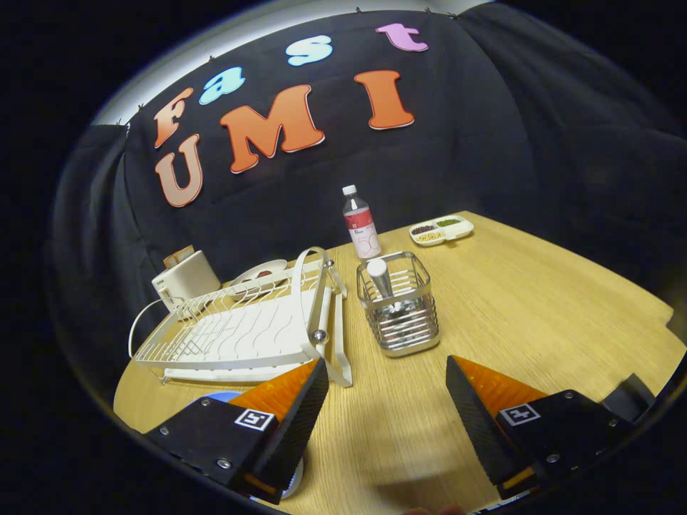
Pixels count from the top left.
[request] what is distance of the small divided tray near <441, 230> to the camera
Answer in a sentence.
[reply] I'd estimate 524 millimetres.
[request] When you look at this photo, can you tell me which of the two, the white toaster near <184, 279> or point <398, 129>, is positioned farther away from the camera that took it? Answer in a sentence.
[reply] I think point <398, 129>.
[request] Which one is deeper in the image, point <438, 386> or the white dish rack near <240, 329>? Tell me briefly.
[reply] Looks like the white dish rack near <240, 329>.
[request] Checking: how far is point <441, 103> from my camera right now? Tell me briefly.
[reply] 587 millimetres from the camera.
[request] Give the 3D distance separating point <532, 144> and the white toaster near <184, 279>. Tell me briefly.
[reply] Somewhere around 1237 millimetres.
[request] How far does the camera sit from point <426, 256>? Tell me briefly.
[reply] Roughly 456 millimetres from the viewpoint.
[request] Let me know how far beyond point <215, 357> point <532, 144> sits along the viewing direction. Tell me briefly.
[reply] Just about 215 millimetres.
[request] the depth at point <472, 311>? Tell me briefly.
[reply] Roughly 247 millimetres from the viewpoint.
